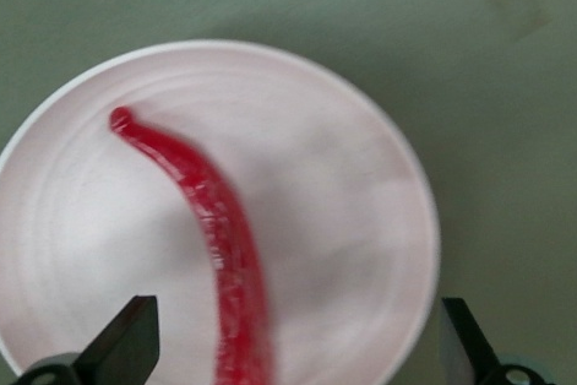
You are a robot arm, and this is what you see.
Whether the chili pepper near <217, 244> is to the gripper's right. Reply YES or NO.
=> NO
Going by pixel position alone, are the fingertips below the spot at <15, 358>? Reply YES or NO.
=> NO
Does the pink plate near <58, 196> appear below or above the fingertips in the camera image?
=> above
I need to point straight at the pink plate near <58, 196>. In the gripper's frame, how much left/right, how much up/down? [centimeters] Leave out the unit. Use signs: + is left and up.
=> [+11.3, +2.7]
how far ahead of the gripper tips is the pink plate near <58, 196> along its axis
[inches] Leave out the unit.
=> 2.0
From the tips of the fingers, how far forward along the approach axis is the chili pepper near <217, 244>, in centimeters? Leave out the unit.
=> 5.4
